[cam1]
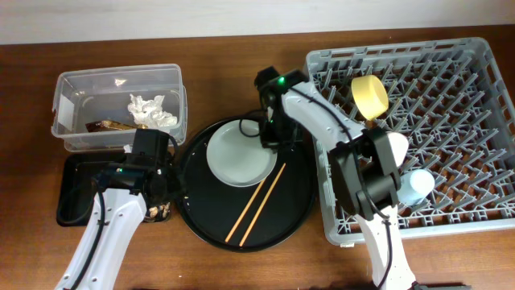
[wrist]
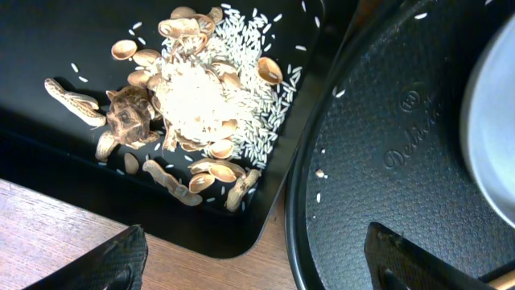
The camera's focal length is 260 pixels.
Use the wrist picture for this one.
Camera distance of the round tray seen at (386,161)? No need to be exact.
Depth: 19cm.
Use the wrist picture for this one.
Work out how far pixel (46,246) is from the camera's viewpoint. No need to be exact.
Roughly 21cm.
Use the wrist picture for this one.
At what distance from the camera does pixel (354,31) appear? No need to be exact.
The depth is 17cm.
